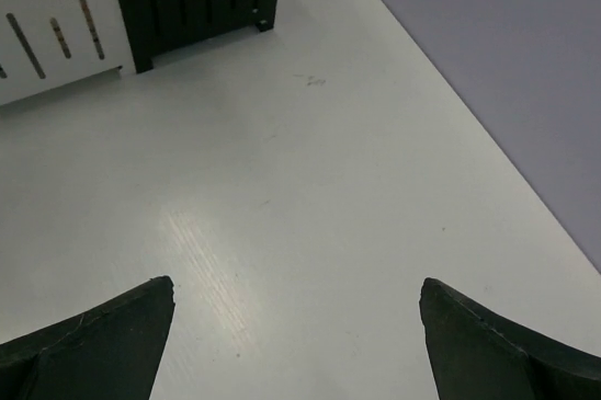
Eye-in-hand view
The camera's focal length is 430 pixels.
Tell me whether the jaws would still fall short of the white slatted container @ (32,34) once pushed 520 millimetres along their axis. Answer: No.
Could you work out how far sideways the hand must move to line up with the black slatted container @ (173,11)? Roughly is fine. Say it as you would aloud. Answer: Left: one hundred forty-four millimetres.
what sideways move puts the gripper in line with the white slatted container @ (32,34)? Roughly is fine. Say it as you would aloud. Answer: Left: two hundred fifty-four millimetres.
Looking down the gripper's axis, how far ahead of the tips is the black slatted container @ (173,11)? Roughly is fine. Say it as you would aloud. Answer: Three hundred ninety-five millimetres.
